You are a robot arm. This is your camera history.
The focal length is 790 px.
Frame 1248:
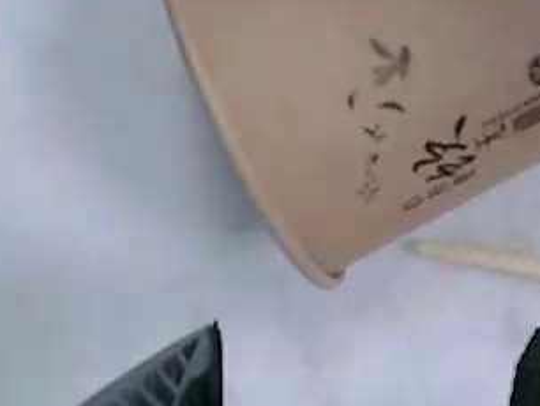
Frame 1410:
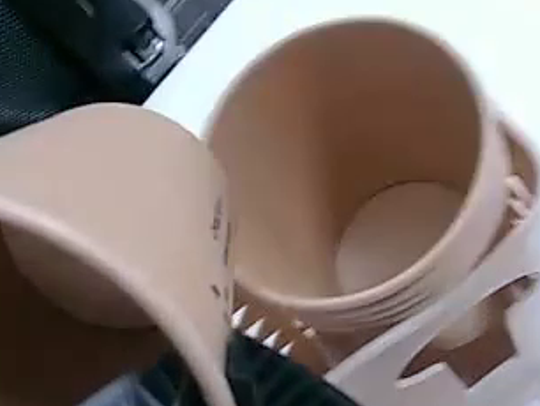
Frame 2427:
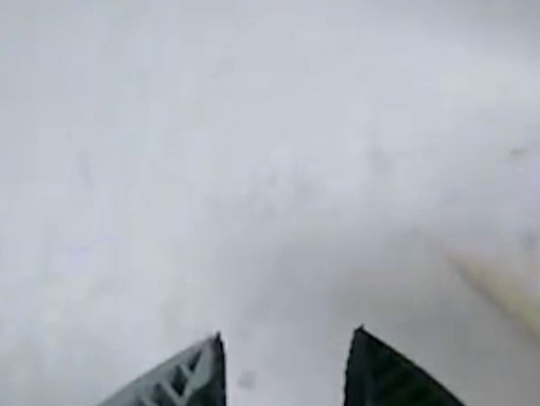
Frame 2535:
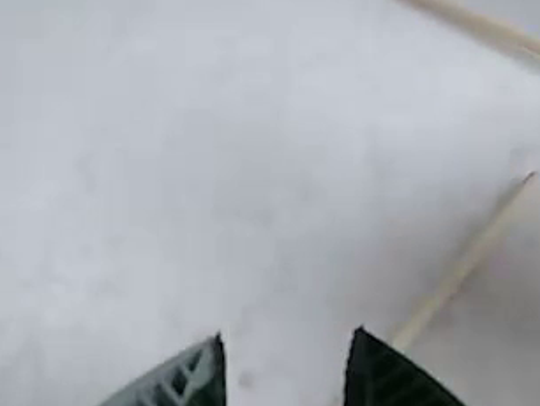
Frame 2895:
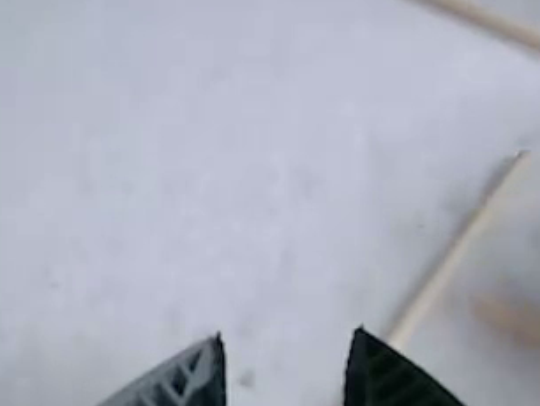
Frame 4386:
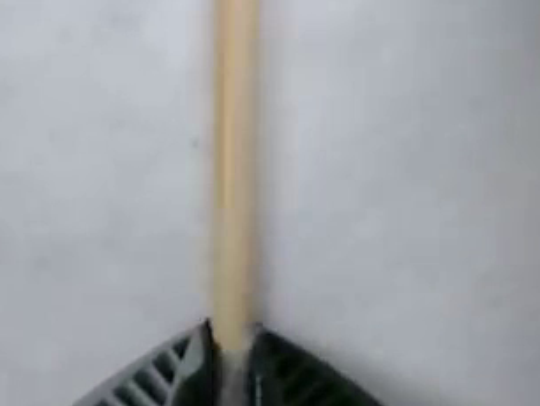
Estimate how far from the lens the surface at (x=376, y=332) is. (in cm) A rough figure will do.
12 cm.
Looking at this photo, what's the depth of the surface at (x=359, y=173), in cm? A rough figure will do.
11 cm.
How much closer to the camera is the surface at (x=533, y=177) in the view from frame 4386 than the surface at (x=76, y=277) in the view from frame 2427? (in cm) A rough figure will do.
13 cm.
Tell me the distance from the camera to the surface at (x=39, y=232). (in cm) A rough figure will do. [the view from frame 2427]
26 cm.
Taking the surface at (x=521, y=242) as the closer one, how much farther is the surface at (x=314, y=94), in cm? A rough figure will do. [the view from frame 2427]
4 cm.
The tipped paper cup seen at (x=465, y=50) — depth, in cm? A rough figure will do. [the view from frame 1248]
12 cm.
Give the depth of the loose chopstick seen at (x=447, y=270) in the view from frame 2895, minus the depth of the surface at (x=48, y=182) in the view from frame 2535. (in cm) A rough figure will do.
-4 cm.
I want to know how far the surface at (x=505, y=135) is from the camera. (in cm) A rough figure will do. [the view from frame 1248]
13 cm.
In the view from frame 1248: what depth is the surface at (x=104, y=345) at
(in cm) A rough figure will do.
22 cm.
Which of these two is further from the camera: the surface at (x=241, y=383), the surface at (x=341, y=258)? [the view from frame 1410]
The surface at (x=341, y=258).
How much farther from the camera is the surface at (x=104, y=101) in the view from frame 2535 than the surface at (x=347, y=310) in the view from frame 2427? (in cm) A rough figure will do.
6 cm.
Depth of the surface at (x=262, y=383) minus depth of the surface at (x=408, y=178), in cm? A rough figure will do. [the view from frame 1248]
9 cm.
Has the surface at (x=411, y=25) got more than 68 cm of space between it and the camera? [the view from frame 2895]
No.
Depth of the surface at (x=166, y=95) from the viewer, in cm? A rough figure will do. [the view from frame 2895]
28 cm.
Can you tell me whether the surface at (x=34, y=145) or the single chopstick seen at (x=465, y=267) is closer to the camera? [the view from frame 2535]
The single chopstick seen at (x=465, y=267).
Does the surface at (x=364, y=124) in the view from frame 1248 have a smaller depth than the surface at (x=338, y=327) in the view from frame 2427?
Yes.
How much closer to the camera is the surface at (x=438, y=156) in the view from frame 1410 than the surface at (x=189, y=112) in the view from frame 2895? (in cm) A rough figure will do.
4 cm.
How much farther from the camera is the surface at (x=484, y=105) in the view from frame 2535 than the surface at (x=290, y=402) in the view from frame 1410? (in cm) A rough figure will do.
15 cm.
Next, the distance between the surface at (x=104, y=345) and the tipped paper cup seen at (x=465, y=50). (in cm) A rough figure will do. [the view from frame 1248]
14 cm.
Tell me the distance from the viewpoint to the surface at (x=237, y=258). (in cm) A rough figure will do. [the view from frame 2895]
24 cm.
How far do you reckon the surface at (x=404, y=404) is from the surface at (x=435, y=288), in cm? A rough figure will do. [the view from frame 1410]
7 cm.
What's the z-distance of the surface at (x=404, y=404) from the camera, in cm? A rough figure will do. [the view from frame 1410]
24 cm.
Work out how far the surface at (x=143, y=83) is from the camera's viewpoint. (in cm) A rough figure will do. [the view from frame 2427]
29 cm.
